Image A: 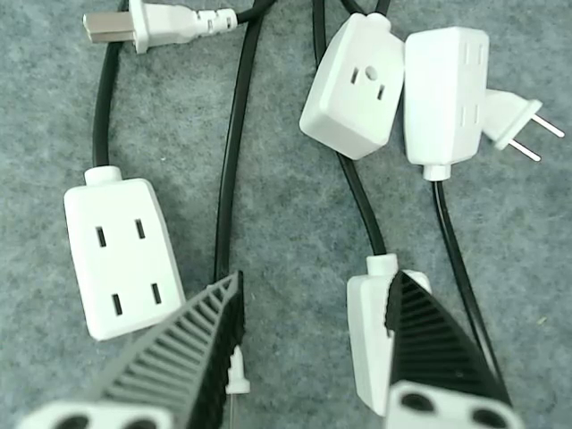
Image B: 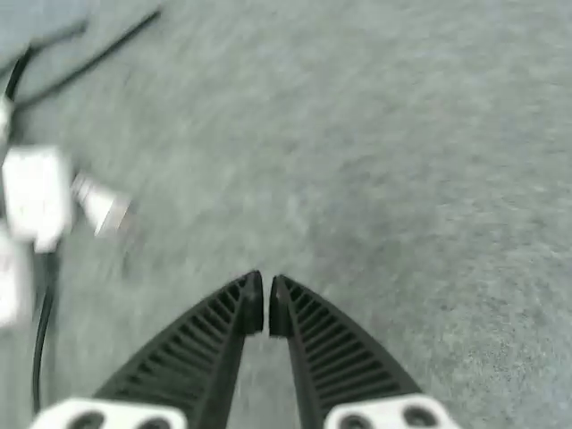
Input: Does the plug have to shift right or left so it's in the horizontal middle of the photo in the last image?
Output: right
